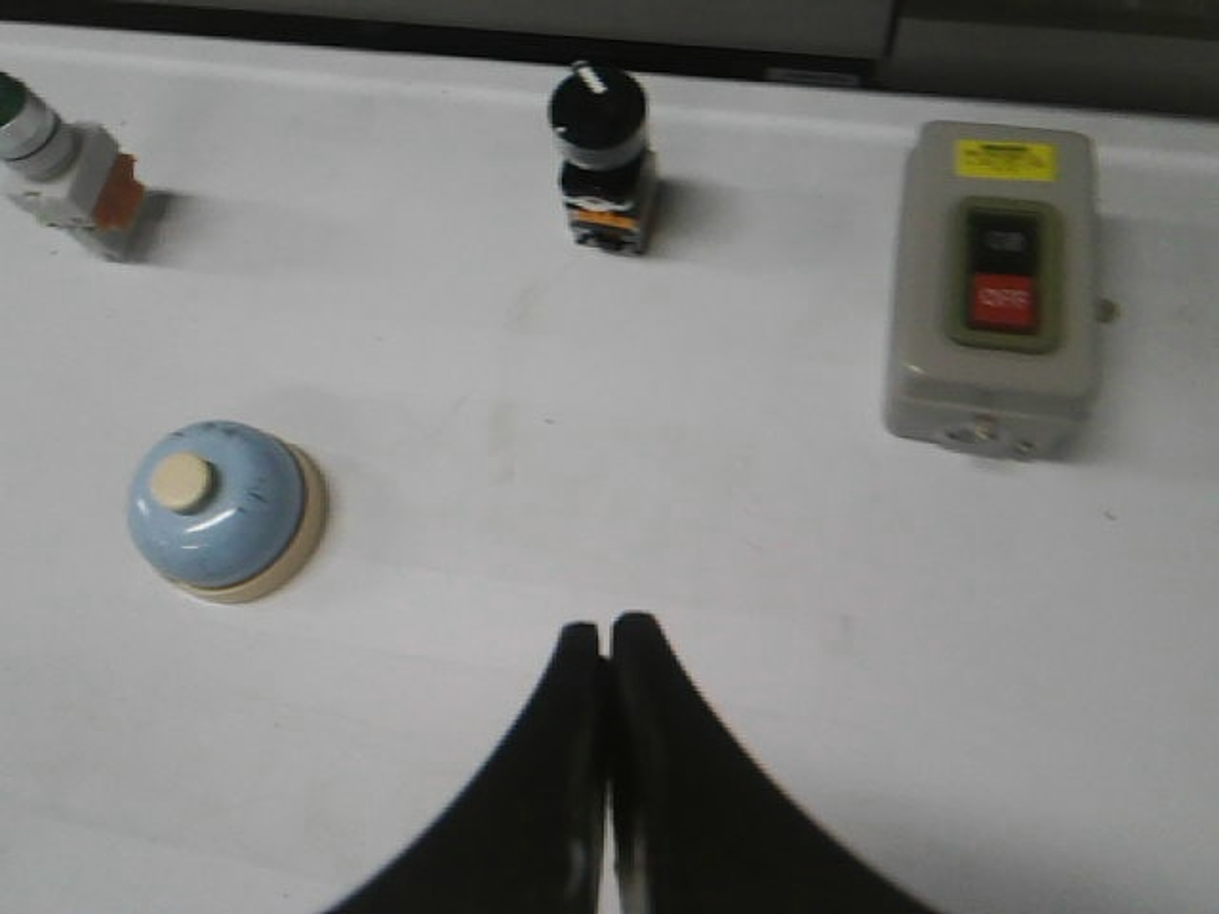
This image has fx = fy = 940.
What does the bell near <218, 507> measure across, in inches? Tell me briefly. To grasp the bell near <218, 507>, the gripper must open about 2.5 in.
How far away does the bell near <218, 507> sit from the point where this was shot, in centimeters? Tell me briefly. The camera sees the bell near <218, 507> at a depth of 31.3 cm.
